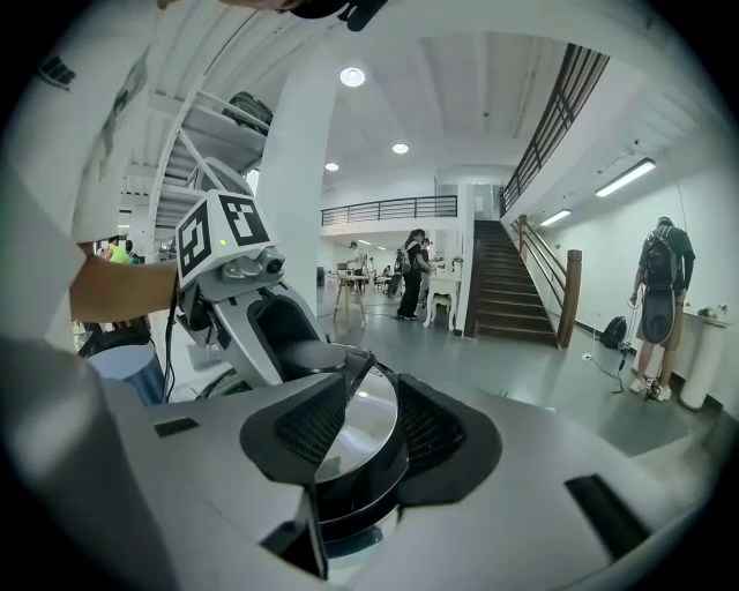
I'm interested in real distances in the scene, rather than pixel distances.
The distance separating the point at [427, 184] and the point at [280, 197] is roughly 7.19 meters.
The distance separating the point at [498, 337] and the point at [492, 143] is roughly 6.73 meters.
The distance separating the point at [397, 331] and the point at [387, 180] is roughly 6.71 meters.
